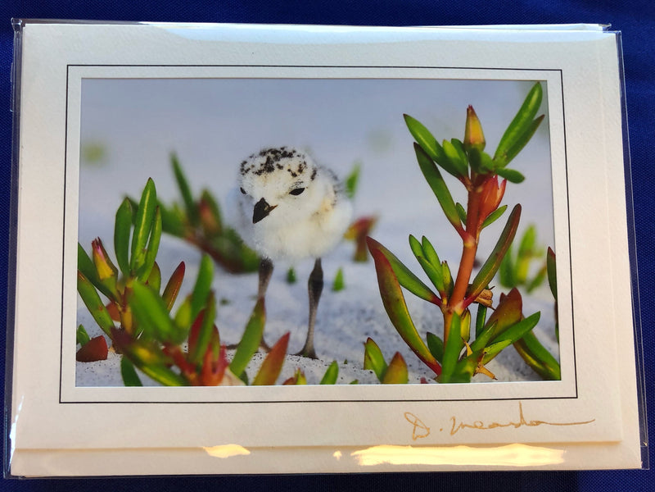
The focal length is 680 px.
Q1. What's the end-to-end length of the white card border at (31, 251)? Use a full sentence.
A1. Lengthwise, the white card border at (31, 251) comes in at around 177 millimeters.

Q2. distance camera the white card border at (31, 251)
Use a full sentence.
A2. The scene depth at the white card border at (31, 251) is 198 millimeters.

